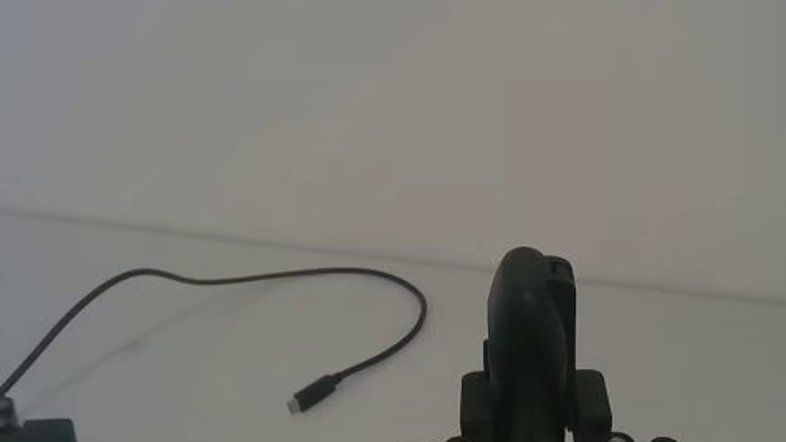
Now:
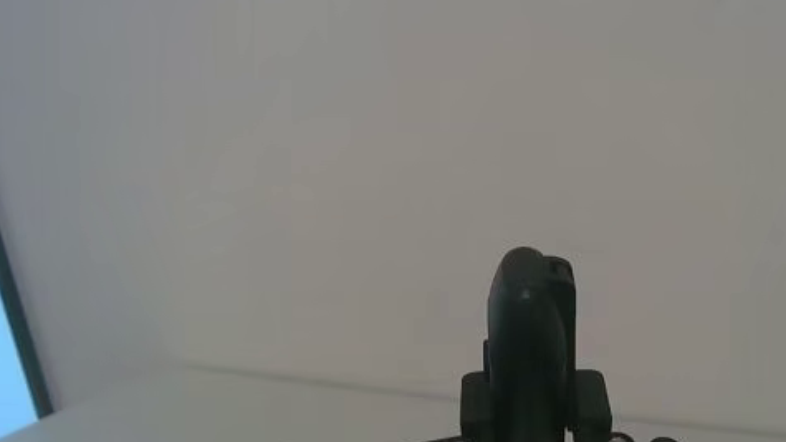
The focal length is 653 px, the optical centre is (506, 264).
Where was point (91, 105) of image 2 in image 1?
out of view
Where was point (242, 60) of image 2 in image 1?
out of view
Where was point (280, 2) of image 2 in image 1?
out of view
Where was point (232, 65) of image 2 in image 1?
out of view
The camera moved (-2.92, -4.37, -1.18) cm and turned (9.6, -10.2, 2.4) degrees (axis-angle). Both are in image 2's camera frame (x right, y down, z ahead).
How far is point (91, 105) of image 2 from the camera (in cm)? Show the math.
Match in image 1: out of view, so can't triangulate
Estimated depth ≈ 71.8 cm
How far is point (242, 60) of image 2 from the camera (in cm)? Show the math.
Match in image 1: out of view, so can't triangulate
Estimated depth ≈ 63.2 cm
